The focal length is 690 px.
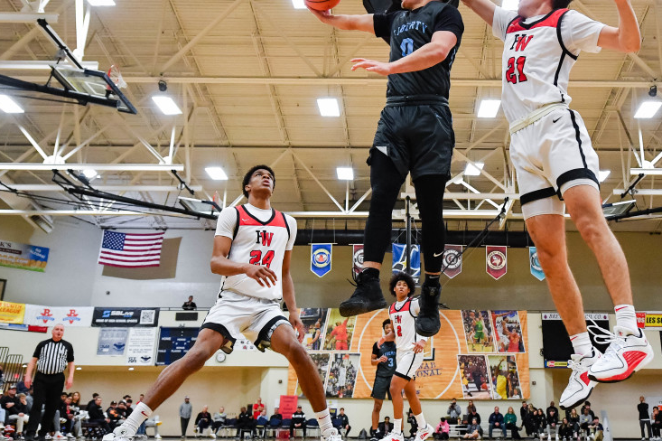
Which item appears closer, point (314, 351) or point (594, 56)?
point (594, 56)

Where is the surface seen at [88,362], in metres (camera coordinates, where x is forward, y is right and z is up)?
(25.25, -8.24, -4.86)

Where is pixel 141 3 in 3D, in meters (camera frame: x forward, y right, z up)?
(14.73, -3.93, 4.56)

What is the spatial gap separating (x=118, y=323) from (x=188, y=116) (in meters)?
10.8

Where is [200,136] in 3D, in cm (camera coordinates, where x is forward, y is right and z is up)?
(2097, -382, 251)

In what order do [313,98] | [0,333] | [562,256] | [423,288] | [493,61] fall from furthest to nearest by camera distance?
1. [0,333]
2. [313,98]
3. [493,61]
4. [423,288]
5. [562,256]

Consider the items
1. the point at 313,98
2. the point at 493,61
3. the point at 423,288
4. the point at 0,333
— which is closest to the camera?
the point at 423,288

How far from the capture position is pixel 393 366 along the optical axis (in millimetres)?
9574

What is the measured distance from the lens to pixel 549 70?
129 inches

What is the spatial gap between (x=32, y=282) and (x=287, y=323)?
24.2 metres

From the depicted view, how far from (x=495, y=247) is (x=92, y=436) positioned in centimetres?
1196

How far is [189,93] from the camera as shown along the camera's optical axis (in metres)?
17.8

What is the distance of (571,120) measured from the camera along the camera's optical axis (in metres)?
3.15

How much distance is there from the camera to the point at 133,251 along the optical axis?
23682mm

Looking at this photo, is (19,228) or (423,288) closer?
(423,288)

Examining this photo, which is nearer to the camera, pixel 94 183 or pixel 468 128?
pixel 468 128

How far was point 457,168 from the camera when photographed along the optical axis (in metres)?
22.4

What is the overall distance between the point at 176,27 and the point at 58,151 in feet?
11.9

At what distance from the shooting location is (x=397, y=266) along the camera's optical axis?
20.9 meters

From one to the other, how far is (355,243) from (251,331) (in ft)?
64.5

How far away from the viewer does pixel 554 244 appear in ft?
10.7

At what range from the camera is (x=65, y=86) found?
38.3 feet

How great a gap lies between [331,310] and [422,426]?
55.0 feet
